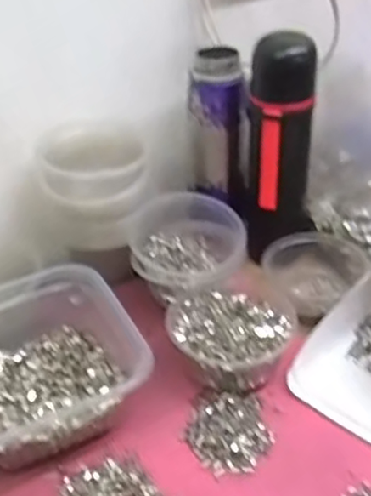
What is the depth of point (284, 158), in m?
0.638
